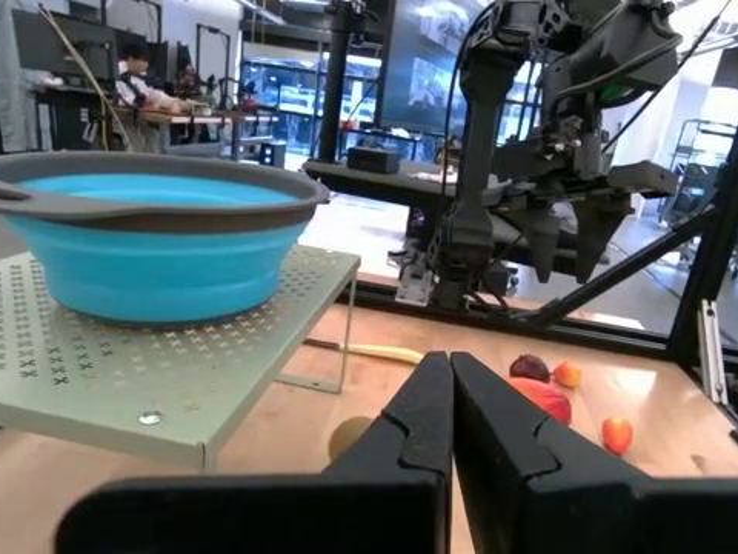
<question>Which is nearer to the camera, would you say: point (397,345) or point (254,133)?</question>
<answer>Point (397,345) is the nearer one.</answer>
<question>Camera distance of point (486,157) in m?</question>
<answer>0.71 m or so.</answer>
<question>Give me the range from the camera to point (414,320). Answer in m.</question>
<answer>The depth is 0.76 m.</answer>
